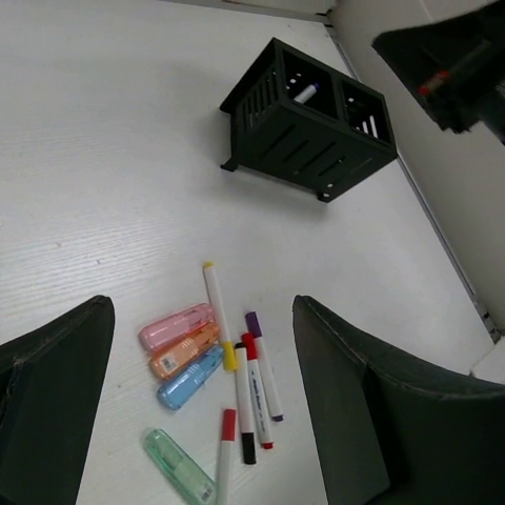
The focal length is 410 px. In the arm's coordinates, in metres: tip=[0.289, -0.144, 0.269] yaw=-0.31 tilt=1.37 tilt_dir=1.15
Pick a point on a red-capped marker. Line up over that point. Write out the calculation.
Red-capped marker: pixel (260, 407)
Spot straight below the gripper: (68, 392)
Error right in the image ≈ 0.200 m
Error up in the image ≈ -0.003 m
Image right, in the arm's axes = (cos(yaw), sin(yaw)) = (cos(-0.31), sin(-0.31)) = (0.952, -0.305)
Image up, in the arm's axes = (-sin(yaw), cos(yaw)) = (0.305, 0.952)
Move = error right * image right + error up * image up = 0.200 * (0.952, -0.305) + (-0.003) * (0.305, 0.952) = (0.189, -0.064) m
New position = tip + move = (0.289, -0.144) + (0.189, -0.064) = (0.478, -0.208) m
Length of the move = sqrt(0.189^2 + (-0.064)^2) = 0.200 m
Lined up before the move (within 0.02 m)? 0.200 >= 0.02, so no
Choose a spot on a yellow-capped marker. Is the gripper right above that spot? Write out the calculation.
Yellow-capped marker: pixel (208, 267)
Spot straight below the gripper: (68, 392)
Error right in the image ≈ 0.132 m
Error up in the image ≈ 0.144 m
Image right, in the arm's axes = (cos(yaw), sin(yaw)) = (cos(-0.31), sin(-0.31)) = (0.952, -0.305)
Image up, in the arm's axes = (-sin(yaw), cos(yaw)) = (0.305, 0.952)
Move = error right * image right + error up * image up = 0.132 * (0.952, -0.305) + 0.144 * (0.305, 0.952) = (0.170, 0.097) m
New position = tip + move = (0.289, -0.144) + (0.170, 0.097) = (0.459, -0.047) m
Length of the move = sqrt(0.170^2 + 0.097^2) = 0.196 m
Lined up (within 0.02 m)? 0.196 >= 0.02, so no
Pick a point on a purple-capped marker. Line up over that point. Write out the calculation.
Purple-capped marker: pixel (250, 318)
Spot straight below the gripper: (68, 392)
Error right in the image ≈ 0.188 m
Error up in the image ≈ 0.094 m
Image right, in the arm's axes = (cos(yaw), sin(yaw)) = (cos(-0.31), sin(-0.31)) = (0.952, -0.305)
Image up, in the arm's axes = (-sin(yaw), cos(yaw)) = (0.305, 0.952)
Move = error right * image right + error up * image up = 0.188 * (0.952, -0.305) + 0.094 * (0.305, 0.952) = (0.208, 0.032) m
New position = tip + move = (0.289, -0.144) + (0.208, 0.032) = (0.497, -0.112) m
Length of the move = sqrt(0.208^2 + 0.032^2) = 0.210 m
Lined up before the move (within 0.02 m)? 0.210 >= 0.02, so no
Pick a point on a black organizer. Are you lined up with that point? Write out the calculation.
Black organizer: pixel (323, 144)
Spot straight below the gripper: (68, 392)
Error right in the image ≈ 0.234 m
Error up in the image ≈ 0.287 m
Image right, in the arm's axes = (cos(yaw), sin(yaw)) = (cos(-0.31), sin(-0.31)) = (0.952, -0.305)
Image up, in the arm's axes = (-sin(yaw), cos(yaw)) = (0.305, 0.952)
Move = error right * image right + error up * image up = 0.234 * (0.952, -0.305) + 0.287 * (0.305, 0.952) = (0.310, 0.202) m
New position = tip + move = (0.289, -0.144) + (0.310, 0.202) = (0.599, 0.058) m
Length of the move = sqrt(0.310^2 + 0.202^2) = 0.370 m
Lined up (within 0.02 m)? 0.370 >= 0.02, so no
